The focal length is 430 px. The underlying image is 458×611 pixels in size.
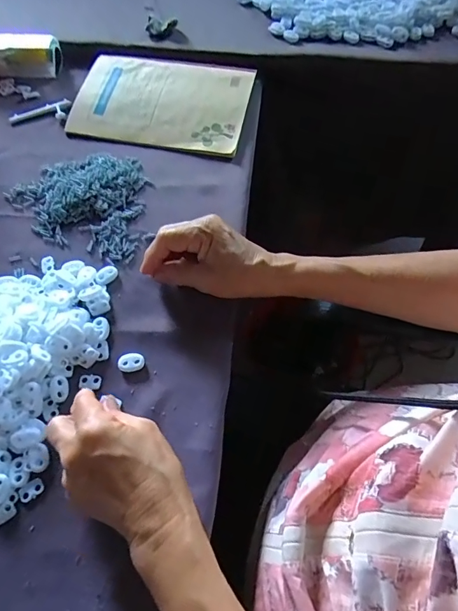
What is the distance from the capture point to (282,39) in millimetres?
567

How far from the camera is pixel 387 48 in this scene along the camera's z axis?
1.799 feet

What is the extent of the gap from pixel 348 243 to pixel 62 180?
642 millimetres

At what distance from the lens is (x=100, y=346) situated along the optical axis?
1.256 ft

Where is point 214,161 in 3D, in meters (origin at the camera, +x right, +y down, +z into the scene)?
(-0.017, -0.166, 0.491)

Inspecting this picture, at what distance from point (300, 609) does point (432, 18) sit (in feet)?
2.22

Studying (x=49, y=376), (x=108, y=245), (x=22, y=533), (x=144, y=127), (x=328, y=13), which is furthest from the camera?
(x=328, y=13)

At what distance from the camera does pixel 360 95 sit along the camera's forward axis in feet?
1.94

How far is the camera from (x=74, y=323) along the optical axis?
37.5cm

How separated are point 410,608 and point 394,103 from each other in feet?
1.90

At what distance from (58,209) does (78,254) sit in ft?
0.20

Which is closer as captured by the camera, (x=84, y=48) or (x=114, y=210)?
(x=114, y=210)

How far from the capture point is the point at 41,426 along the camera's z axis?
0.35 metres

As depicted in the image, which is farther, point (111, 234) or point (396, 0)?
point (396, 0)

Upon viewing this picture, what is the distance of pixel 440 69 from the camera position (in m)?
0.54

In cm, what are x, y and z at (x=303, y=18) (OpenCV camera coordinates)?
(10.0, -38.9, 57.7)

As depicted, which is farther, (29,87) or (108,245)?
(29,87)

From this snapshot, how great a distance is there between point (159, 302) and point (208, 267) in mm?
68

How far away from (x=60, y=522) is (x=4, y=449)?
73 millimetres

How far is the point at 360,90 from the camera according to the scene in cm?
58.2

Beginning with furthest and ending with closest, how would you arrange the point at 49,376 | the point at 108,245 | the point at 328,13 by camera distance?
the point at 328,13 > the point at 108,245 > the point at 49,376

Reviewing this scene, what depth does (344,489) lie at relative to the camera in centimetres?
28.9

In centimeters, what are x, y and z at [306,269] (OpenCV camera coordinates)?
(6.8, -3.1, 37.1)
